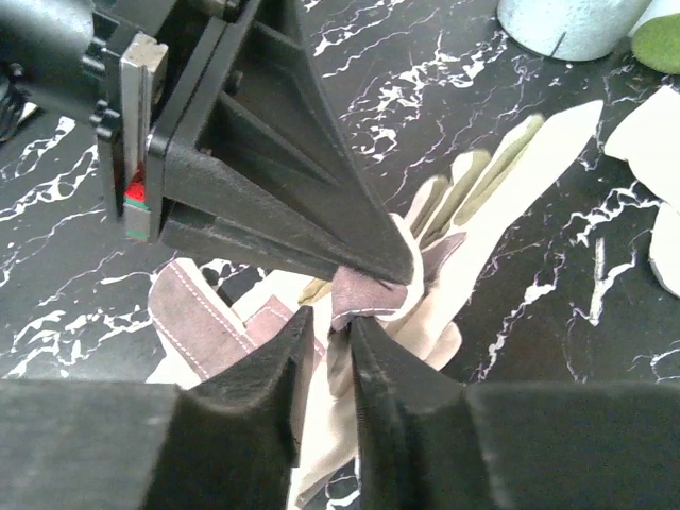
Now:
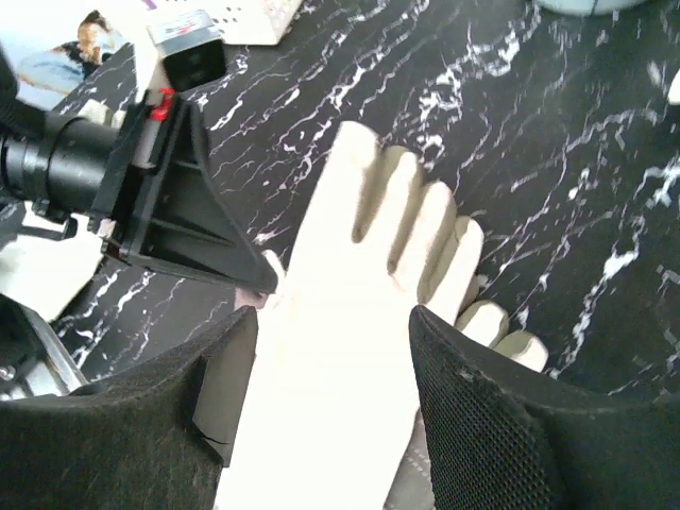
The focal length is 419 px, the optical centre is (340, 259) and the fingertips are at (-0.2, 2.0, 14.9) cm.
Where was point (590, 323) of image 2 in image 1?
[504, 344]
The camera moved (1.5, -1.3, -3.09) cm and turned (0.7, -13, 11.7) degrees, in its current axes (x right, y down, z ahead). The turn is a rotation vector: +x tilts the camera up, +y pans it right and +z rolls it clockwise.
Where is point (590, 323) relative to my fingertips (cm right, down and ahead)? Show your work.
In image 1: (504, 344)
Lens distortion: small
Without the rotation = (504, 344) rotated by (-0.7, 13, -11.7) degrees = (644, 311)
Disparity in x = 644 - 590 = 54 px
Pixels from centre = 644 - 340 = 304 px
Depth = (focal length * move right - pixels from centre * move ahead) / disparity = (419 * 1.5 - 304 * (-3.09)) / 54 = (628.5 - (-939.36)) / 54 = 1567.86 / 54 = 29.0 cm
Right of the camera ~ 17.5 cm
Down from the camera ~ 4.5 cm
From the fingertips = (right, down, depth) - fingertips = (17.5, 4.5, 29.0) - (-0.2, 2.0, 14.9) = (17.7, 2.5, 14.1) cm
Between the fingers? no
